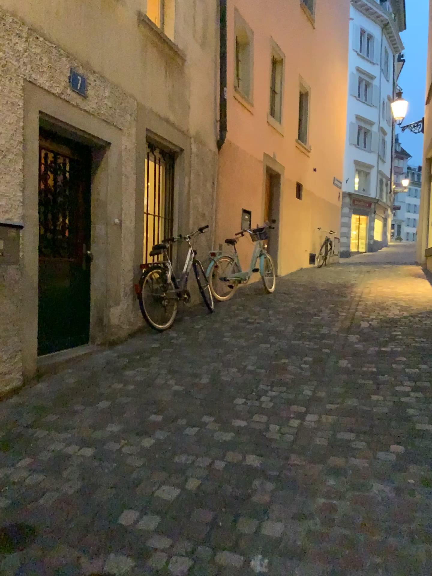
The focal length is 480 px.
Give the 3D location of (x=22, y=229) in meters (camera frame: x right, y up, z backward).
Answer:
(-1.38, 0.37, -3.43)

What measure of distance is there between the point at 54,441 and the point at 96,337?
6.47 ft

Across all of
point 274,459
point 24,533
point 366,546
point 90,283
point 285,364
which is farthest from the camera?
point 90,283

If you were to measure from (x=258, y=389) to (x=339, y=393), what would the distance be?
55 cm

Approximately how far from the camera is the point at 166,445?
256cm

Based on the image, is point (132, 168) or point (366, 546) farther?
point (132, 168)

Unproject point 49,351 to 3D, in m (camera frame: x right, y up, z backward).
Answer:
(-1.39, -0.58, -4.02)

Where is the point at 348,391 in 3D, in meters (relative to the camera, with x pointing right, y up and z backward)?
(0.91, -0.75, -3.27)

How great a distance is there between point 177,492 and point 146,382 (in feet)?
4.76

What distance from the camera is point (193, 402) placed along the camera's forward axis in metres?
3.14

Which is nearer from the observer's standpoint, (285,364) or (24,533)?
(24,533)

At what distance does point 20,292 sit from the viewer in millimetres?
3381

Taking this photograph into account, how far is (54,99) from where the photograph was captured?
12.0ft

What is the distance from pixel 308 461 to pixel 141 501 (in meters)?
0.84

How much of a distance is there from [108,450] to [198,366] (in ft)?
4.68

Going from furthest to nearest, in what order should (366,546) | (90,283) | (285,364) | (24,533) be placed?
1. (90,283)
2. (285,364)
3. (24,533)
4. (366,546)

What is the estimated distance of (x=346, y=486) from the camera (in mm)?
2143

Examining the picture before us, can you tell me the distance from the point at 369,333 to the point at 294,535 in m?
3.14

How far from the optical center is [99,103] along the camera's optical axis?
13.9 feet

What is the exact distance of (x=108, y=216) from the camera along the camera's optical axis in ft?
15.0

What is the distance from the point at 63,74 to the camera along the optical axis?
12.2 feet

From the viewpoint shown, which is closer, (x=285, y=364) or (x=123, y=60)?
(x=285, y=364)

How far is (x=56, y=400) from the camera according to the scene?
125 inches
